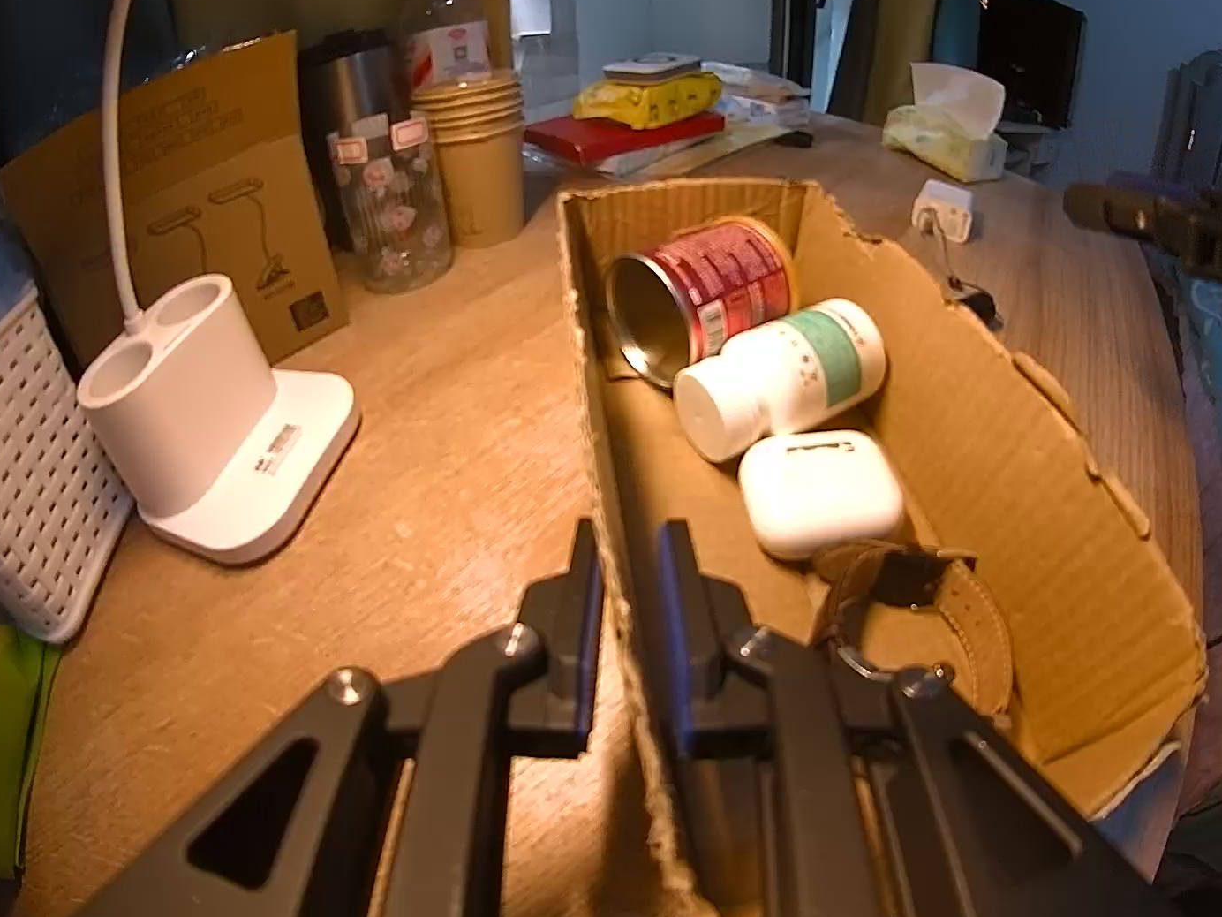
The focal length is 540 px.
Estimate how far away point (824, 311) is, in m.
0.19
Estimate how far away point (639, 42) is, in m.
2.18
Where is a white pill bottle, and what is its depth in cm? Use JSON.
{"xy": [813, 363], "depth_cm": 17.9}
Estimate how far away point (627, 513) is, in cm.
18.0
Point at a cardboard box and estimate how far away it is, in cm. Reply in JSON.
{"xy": [220, 196], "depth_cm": 19.5}
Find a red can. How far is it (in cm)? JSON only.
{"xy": [675, 299], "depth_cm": 18.5}
